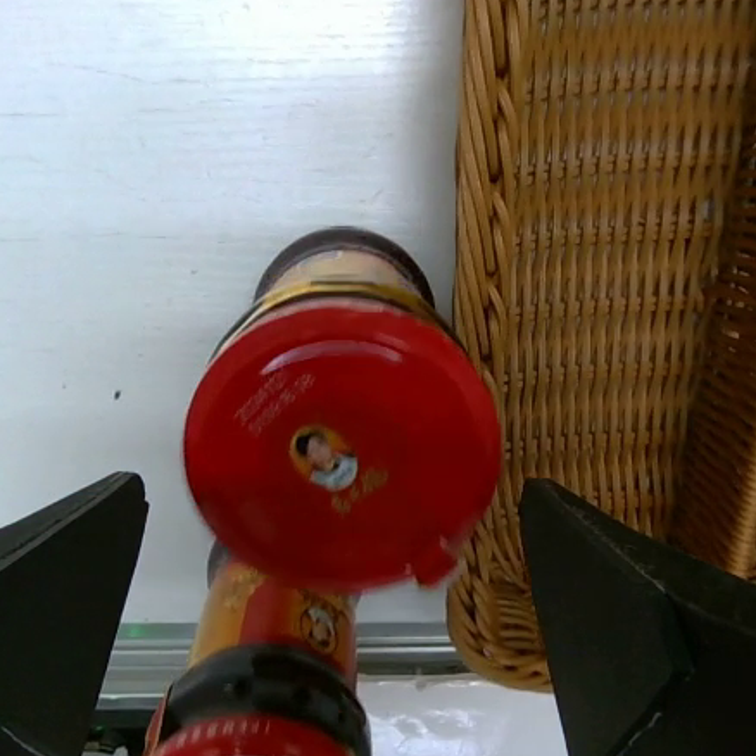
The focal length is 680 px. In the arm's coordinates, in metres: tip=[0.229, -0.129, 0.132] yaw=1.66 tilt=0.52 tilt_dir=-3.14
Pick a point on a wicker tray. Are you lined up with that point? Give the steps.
Wicker tray: pixel (655, 142)
Spot straight below the gripper: (328, 491)
Offset right in the image ≈ 0.116 m
Offset up in the image ≈ 0.074 m
Image right, in the arm's axes = (cos(yaw), sin(yaw)) = (cos(1.66), sin(1.66)) = (-0.089, 0.996)
Image up, in the arm's axes = (-sin(yaw), cos(yaw)) = (-0.996, -0.089)
Move = offset right * image right + offset up * image up = 0.116 * (-0.089, 0.996) + 0.074 * (-0.996, -0.089) = (-0.084, 0.109) m
Target = tip + move = (0.229, -0.129) + (-0.084, 0.109) = (0.145, -0.020) m
Length of the move = sqrt((-0.084)^2 + 0.109^2) = 0.138 m
Lined up (within 0.02 m)? 0.138 >= 0.02, so no
